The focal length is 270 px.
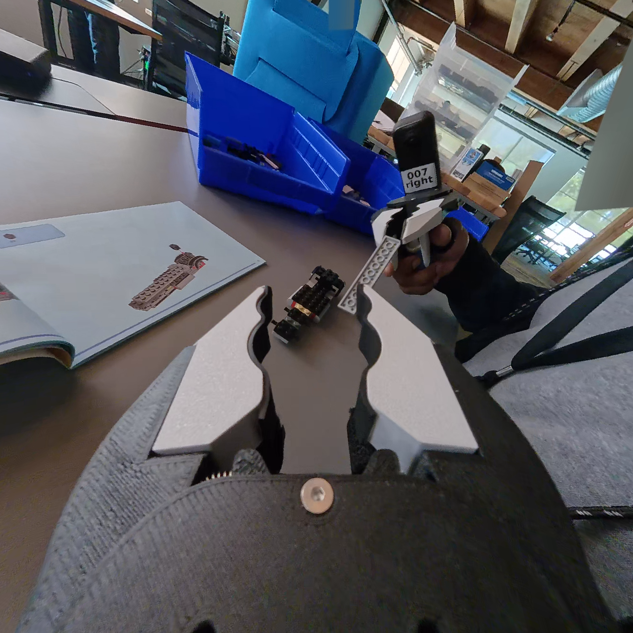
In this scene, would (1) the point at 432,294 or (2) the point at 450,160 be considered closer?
(1) the point at 432,294

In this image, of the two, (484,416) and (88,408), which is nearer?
(484,416)

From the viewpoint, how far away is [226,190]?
38.4cm

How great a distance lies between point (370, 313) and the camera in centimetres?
10.9

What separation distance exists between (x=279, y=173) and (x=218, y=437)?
39.5 cm

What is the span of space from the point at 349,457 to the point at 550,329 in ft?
0.708

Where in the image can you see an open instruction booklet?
(137, 267)

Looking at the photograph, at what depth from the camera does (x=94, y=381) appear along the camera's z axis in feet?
0.483

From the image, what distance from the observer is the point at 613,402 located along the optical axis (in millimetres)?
163

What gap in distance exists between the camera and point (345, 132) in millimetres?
642

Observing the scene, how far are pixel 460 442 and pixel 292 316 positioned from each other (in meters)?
0.191

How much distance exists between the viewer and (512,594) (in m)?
0.039

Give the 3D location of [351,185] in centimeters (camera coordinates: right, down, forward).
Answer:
(9.6, -35.7, 72.3)

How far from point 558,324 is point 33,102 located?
24.97 inches

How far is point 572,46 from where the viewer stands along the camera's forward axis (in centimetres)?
466.4

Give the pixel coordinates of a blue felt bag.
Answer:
(308, 61)

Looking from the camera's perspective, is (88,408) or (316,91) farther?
(316,91)

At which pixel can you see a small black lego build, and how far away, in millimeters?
(308, 305), 263 millimeters

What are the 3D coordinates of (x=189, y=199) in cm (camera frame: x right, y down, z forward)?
(-15.5, -14.3, 32.6)

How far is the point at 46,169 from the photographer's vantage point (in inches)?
9.82
